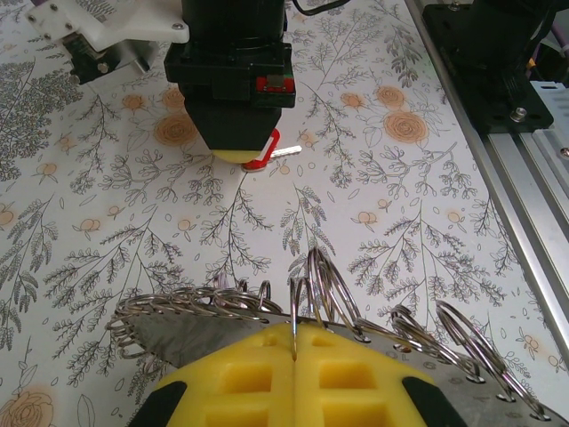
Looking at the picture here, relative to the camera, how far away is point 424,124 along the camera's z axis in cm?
31.6

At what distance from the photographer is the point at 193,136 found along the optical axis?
297mm

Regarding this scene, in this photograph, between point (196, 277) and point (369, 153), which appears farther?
point (369, 153)

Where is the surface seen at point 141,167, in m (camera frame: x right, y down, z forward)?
(-0.117, -0.037, 0.277)

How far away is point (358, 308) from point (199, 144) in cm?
18.3

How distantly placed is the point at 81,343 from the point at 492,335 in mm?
255

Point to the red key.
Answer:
[262, 160]

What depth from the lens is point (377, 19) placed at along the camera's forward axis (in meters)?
0.403

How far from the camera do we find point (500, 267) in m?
0.244

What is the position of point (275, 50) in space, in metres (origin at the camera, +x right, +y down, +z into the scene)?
(-0.007, -0.088, 0.185)

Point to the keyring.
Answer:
(204, 330)

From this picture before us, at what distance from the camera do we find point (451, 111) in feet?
1.069

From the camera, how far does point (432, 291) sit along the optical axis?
0.233m

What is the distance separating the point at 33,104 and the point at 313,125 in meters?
0.254

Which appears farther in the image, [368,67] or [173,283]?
[368,67]

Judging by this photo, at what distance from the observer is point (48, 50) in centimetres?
35.1

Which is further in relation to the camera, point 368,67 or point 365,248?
point 368,67

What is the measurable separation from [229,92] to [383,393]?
0.532ft

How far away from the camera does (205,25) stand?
177 mm
